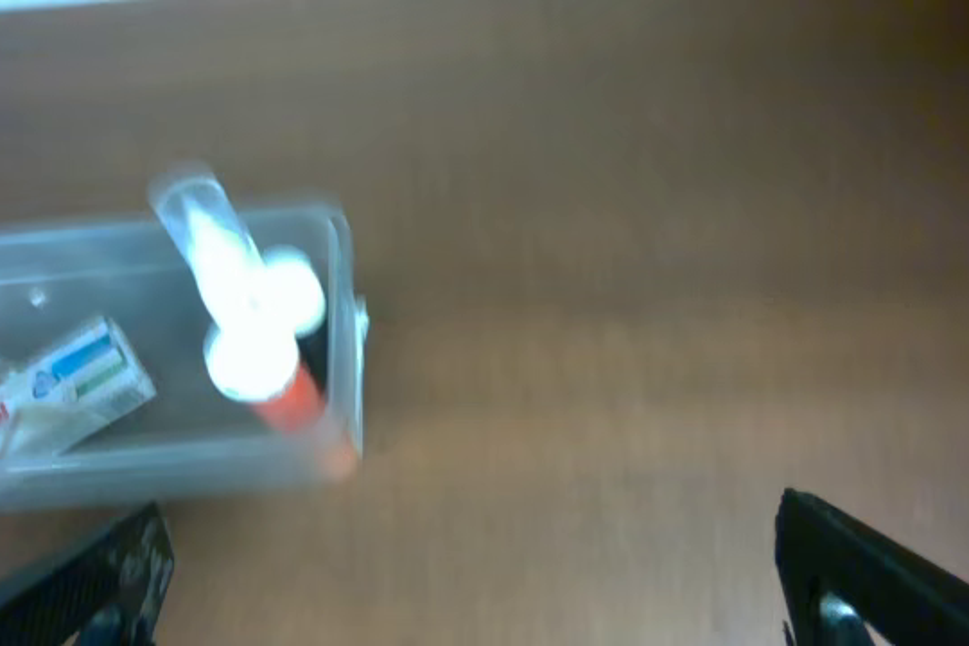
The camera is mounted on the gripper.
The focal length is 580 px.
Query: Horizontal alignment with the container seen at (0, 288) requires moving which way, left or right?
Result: Left.
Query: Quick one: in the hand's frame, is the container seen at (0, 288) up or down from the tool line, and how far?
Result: Down 2.1 inches.
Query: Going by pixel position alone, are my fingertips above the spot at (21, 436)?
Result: No.
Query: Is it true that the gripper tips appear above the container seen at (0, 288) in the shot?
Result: No.
